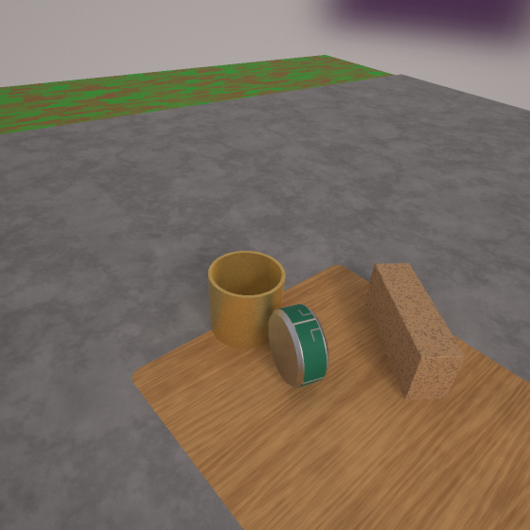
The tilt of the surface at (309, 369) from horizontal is 78°.
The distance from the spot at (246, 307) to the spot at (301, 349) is 8 centimetres.
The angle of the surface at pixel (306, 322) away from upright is 79°.
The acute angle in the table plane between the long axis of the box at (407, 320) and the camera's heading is 8°.
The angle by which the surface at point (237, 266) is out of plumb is 1°.
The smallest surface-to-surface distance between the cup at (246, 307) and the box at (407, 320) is 12 centimetres.
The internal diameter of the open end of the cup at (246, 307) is 8 centimetres.
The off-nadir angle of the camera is 54°.
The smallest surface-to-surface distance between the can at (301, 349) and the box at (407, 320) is 9 centimetres.
